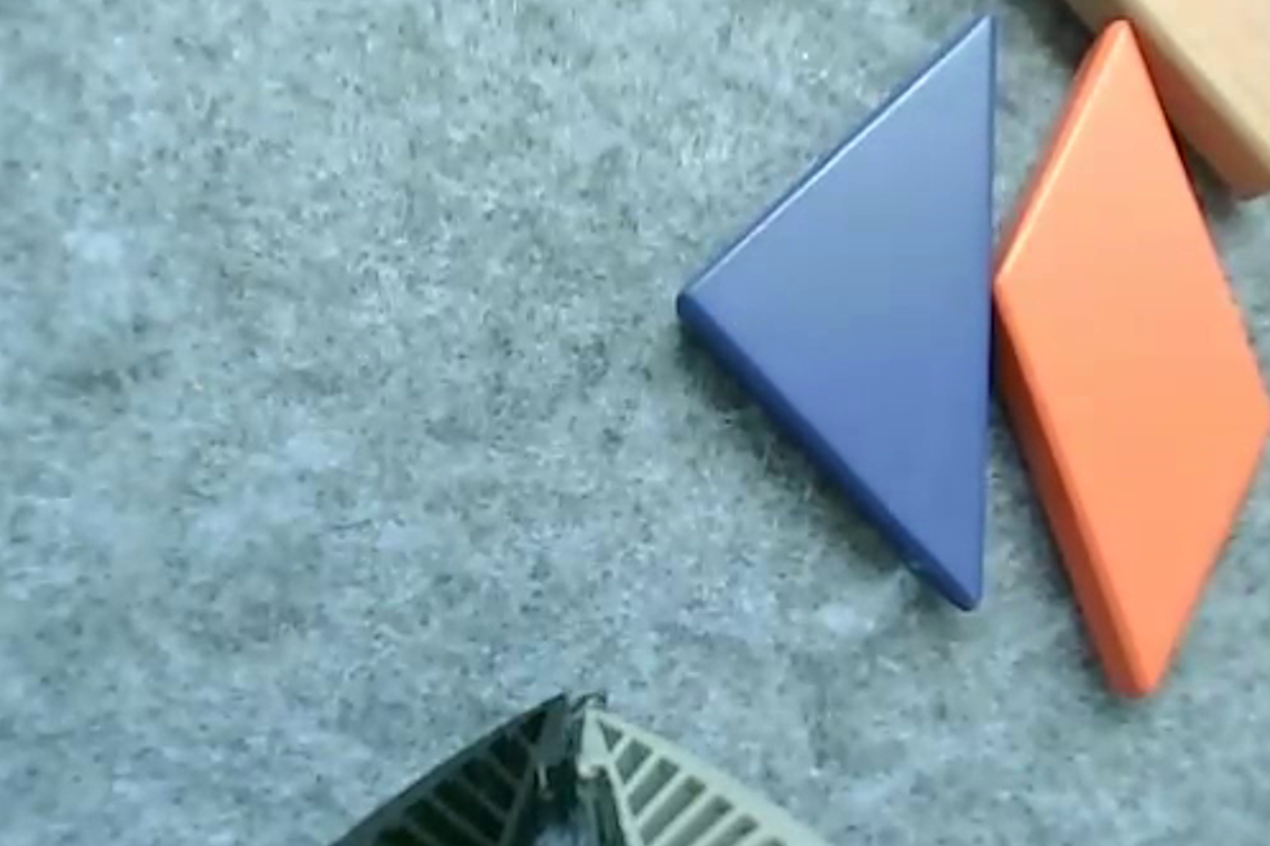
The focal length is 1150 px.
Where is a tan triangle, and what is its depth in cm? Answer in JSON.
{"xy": [1194, 24], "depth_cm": 12.7}
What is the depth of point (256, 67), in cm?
13.2
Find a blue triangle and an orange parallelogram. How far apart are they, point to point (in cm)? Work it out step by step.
Blue triangle: at (875, 356), depth ≈ 12.5 cm
Orange parallelogram: at (1130, 371), depth ≈ 12.7 cm
Offset in the image plane ≈ 2.8 cm
Depth offset = 12.7 − 12.5 = 0.2 cm
Distance = √(offset in the image plane² + depth offset²) = √(2.8² + 0.2²) = 2.8 cm
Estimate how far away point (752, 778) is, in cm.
13.2
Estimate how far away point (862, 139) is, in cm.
12.7
